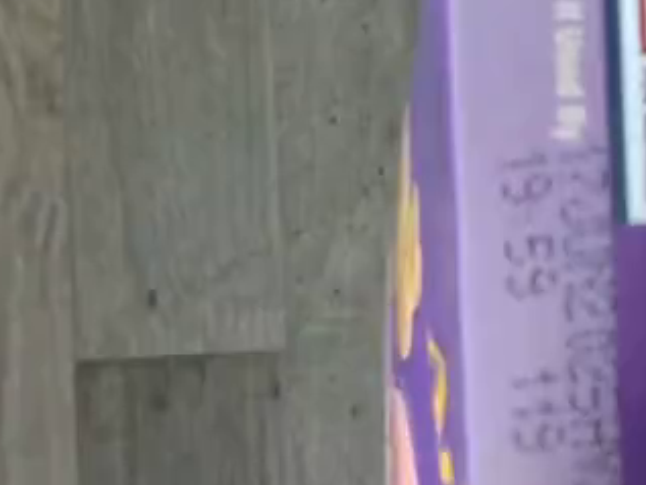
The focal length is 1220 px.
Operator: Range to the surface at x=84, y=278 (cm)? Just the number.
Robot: 50
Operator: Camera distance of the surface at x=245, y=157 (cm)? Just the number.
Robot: 51
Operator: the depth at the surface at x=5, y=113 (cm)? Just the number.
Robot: 51
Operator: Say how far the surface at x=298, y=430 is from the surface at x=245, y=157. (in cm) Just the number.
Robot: 11
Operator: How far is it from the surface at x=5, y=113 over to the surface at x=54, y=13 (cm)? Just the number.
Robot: 5
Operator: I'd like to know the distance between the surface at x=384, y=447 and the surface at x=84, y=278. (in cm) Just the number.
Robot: 14
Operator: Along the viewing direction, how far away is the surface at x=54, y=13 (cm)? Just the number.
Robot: 52
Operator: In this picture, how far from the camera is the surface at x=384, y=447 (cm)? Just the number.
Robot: 48
